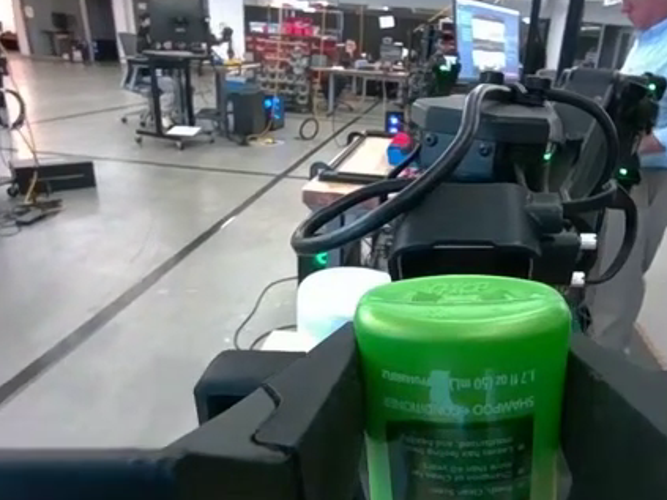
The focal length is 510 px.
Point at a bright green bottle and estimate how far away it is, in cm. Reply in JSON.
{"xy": [464, 335], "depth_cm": 8.4}
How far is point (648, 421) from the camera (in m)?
0.067
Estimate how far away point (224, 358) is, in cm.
19.3
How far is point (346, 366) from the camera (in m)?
0.085
